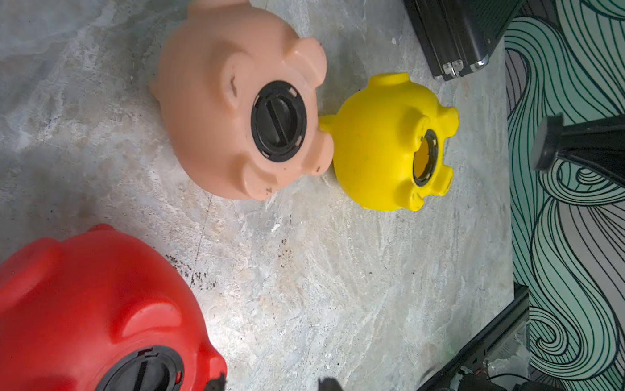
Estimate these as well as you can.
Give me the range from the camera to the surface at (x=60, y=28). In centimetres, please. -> around 18.4 centimetres
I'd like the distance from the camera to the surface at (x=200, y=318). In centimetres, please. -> around 16.6 centimetres
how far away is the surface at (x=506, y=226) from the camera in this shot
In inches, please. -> around 25.3 inches
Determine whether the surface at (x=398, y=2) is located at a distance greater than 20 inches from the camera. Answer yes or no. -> no
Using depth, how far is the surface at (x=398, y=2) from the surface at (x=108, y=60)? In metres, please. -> around 0.356 metres
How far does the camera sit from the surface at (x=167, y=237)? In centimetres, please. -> around 22.6 centimetres
